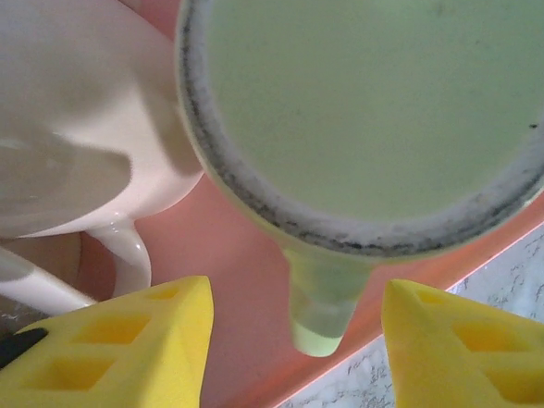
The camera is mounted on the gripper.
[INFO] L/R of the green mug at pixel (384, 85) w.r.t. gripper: right
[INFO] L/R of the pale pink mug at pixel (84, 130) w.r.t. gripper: left
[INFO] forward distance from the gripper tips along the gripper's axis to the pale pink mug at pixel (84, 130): 7 mm
